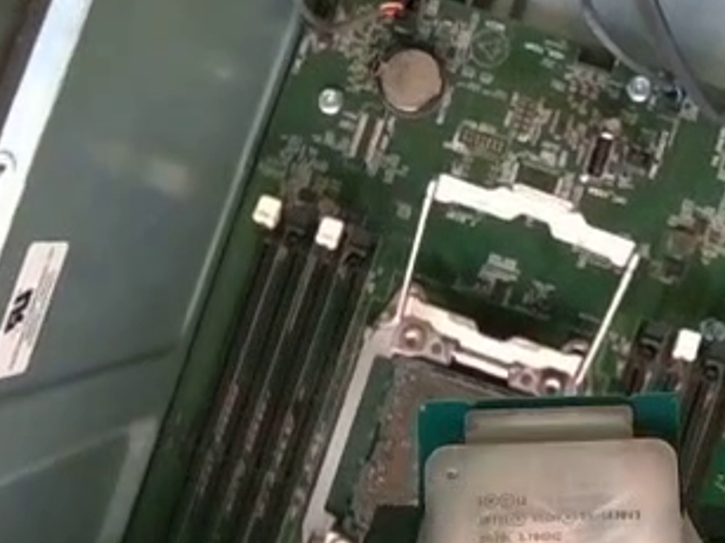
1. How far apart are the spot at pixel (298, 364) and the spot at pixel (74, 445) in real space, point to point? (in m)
Somewhere around 0.075m.
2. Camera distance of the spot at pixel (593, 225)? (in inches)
I'd say 11.6in.
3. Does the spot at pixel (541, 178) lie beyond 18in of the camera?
no
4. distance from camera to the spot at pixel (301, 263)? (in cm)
Close to 30.6cm.
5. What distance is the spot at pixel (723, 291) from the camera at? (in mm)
289mm.
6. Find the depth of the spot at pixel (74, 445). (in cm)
The spot at pixel (74, 445) sits about 26.1cm away.
